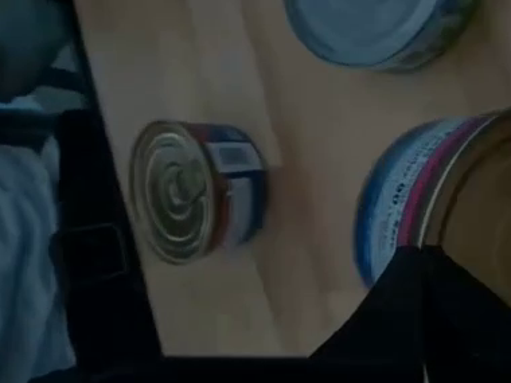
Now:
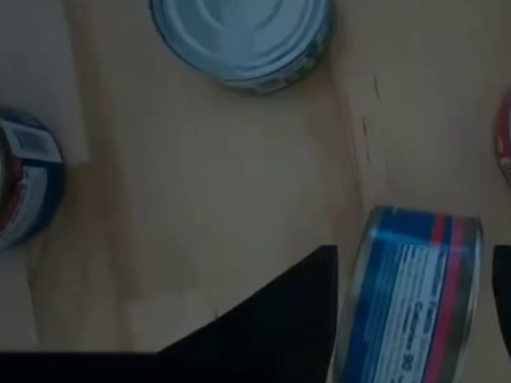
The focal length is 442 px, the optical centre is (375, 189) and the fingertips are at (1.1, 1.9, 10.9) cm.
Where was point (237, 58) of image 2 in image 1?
[369, 41]
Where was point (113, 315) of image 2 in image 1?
[318, 302]
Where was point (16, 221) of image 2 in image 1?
[234, 225]
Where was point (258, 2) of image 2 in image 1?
out of view
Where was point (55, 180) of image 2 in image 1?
[259, 185]
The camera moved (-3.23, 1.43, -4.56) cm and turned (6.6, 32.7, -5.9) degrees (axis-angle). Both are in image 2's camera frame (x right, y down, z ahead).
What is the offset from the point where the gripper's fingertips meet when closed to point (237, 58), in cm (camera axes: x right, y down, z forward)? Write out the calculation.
In image 1: (369, 41)
Lens distortion: small
Corrected for the turn = (369, 41) rotated by (-6.6, -32.7, 5.9) degrees = (105, 61)
Parallax in x = 105 - 237 = -132 px
Pixels from centre = 105 - 375 = -270 px
Depth = (focal length * move right - pixels from centre * move ahead) / parallax = (442 * (-3.23) - (-270) * (-4.56)) / (-132) = (-1427.66 - 1231.2) / (-132) = -2658.86 / (-132) = 20.1 cm
Right of the camera = (x - centre x) * depth / focal length = (237 - 375) * 20.1 / 442 = -6.3 cm
Down from the camera = (y - centre y) * depth / focal length = (58 - 189) * 20.1 / 442 = -6.0 cm
From the fingertips = (right, down, depth) - fingertips = (-6.3, -6.0, 20.1) - (1.1, 1.9, 10.9) = (-7.4, -7.9, 9.2) cm
Between the fingers? no
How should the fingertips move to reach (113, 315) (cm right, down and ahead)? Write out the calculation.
In image 1: (318, 302)
Lens distortion: small
Corrected for the turn = (318, 302) rotated by (-6.6, -32.7, 5.9) degrees = (-29, 380)
Parallax in x = -29 - 113 = -142 px
Pixels from centre = -29 - 375 = -404 px
Depth = (focal length * move right - pixels from centre * move ahead) / parallax = (442 * (-3.23) - (-404) * (-4.56)) / (-142) = (-1427.66 - 1842.24) / (-142) = -3269.9 / (-142) = 23.0 cm
Right of the camera: about -13.8 cm
Down from the camera: about 6.6 cm
From the fingertips = (right, down, depth) - fingertips = (-13.8, 6.6, 23.0) - (1.1, 1.9, 10.9) = (-14.9, 4.7, 12.1) cm
Between the fingers? no
